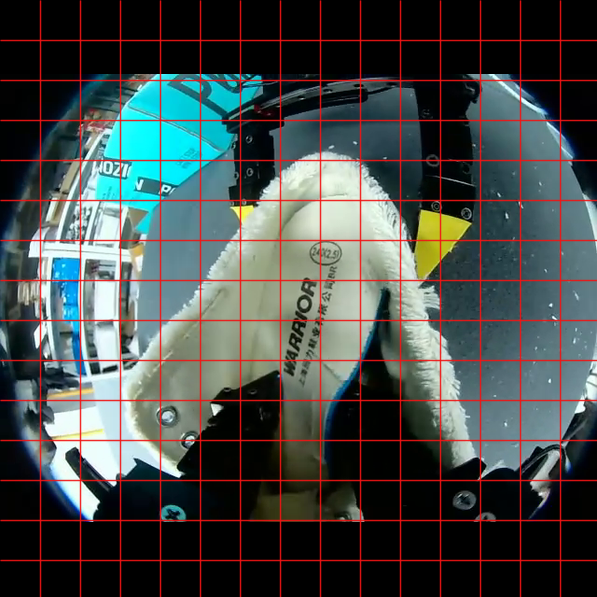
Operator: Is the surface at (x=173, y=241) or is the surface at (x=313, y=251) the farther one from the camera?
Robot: surface at (x=173, y=241)
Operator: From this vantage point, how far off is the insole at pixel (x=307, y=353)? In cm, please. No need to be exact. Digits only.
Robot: 9
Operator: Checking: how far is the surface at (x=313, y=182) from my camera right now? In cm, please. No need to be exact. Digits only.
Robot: 8
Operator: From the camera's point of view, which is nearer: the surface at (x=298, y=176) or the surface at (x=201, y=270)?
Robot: surface at (x=298, y=176)
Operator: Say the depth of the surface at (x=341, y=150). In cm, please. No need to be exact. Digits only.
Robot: 11
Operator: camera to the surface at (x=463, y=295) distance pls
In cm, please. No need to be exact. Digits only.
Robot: 8
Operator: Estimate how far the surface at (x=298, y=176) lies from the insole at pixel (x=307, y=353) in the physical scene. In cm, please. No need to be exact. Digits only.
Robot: 8
